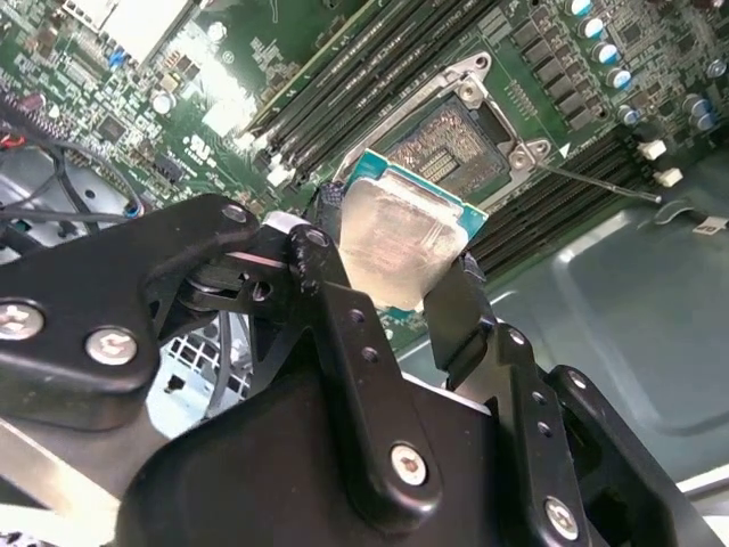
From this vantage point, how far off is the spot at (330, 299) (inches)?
Approx. 3.5 in
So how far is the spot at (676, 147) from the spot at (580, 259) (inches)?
Approx. 2.9 in
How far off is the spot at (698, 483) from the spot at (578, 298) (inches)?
Approx. 4.3 in
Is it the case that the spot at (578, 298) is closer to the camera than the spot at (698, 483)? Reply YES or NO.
NO
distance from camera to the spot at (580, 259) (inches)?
Approx. 10.3 in
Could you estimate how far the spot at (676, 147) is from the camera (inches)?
Approx. 9.2 in
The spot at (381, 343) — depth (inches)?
Approx. 3.3 in
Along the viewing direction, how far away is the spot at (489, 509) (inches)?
Approx. 2.8 in
